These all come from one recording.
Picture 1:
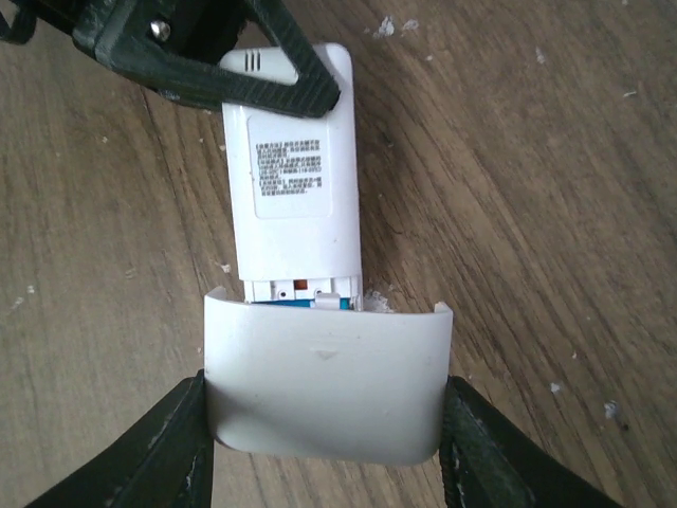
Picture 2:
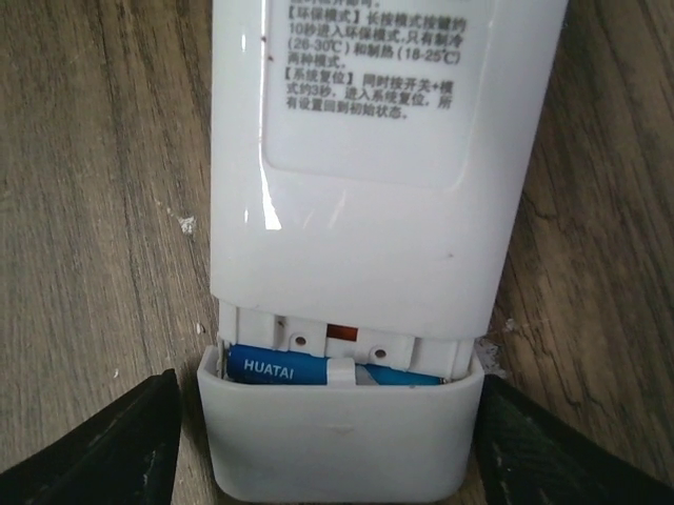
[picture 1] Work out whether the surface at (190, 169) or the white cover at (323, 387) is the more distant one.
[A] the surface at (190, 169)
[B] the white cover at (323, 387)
[A] the surface at (190, 169)
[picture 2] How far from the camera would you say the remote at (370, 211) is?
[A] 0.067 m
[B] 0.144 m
[A] 0.067 m
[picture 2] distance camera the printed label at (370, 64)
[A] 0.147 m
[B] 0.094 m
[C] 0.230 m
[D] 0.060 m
[D] 0.060 m
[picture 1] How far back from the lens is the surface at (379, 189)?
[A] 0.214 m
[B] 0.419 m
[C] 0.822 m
[A] 0.214 m
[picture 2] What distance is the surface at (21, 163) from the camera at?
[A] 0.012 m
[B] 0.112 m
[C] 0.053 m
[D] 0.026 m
[B] 0.112 m
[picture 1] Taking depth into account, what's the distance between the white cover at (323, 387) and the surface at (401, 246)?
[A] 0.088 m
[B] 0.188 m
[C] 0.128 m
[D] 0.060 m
[C] 0.128 m
